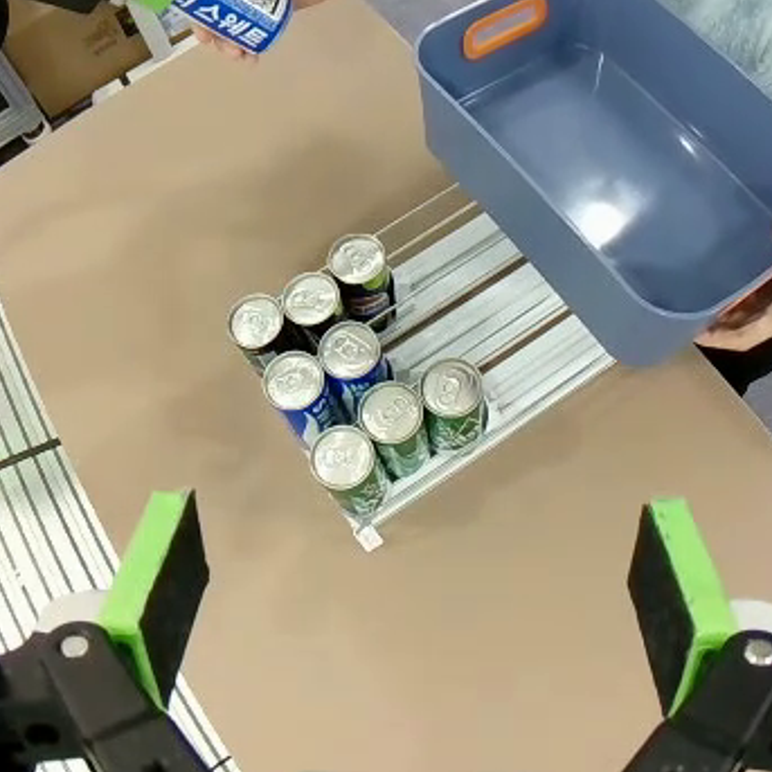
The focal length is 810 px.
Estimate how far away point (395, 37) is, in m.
1.007
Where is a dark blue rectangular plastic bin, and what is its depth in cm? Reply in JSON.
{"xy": [622, 151], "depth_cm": 62.1}
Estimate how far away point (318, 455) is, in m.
0.630
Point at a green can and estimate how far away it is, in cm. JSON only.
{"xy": [453, 388], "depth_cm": 64.5}
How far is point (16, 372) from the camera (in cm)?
100.1
